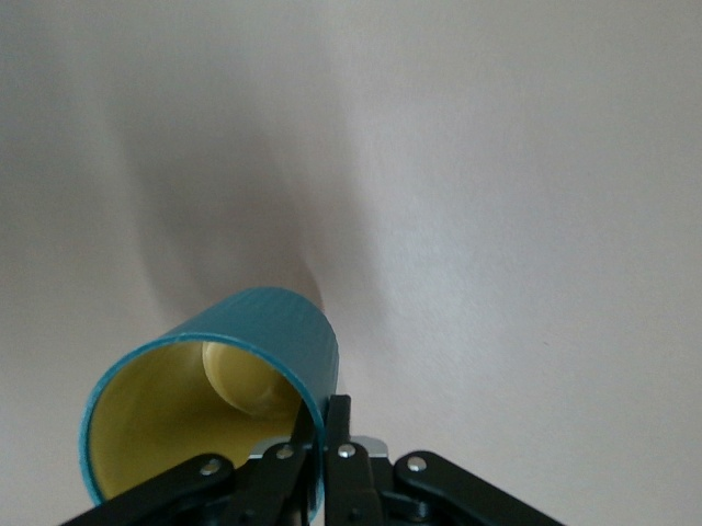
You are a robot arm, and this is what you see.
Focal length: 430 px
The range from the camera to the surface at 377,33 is 0.239 m.
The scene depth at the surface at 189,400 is 0.192 m.
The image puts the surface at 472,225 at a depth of 0.253 m.
